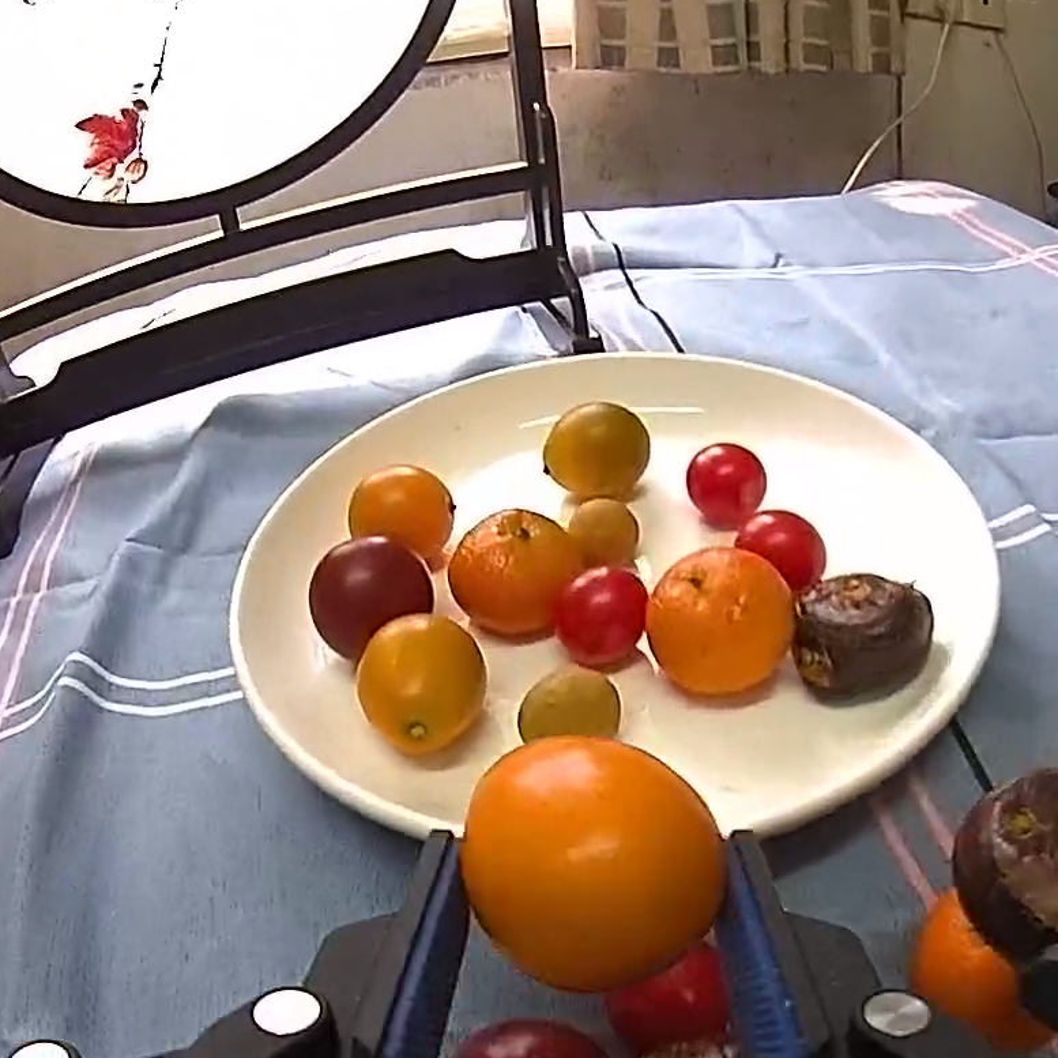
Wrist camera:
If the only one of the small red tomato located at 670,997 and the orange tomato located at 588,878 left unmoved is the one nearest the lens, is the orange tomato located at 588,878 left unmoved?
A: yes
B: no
A
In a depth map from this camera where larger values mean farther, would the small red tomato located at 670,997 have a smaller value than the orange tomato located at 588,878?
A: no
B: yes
A
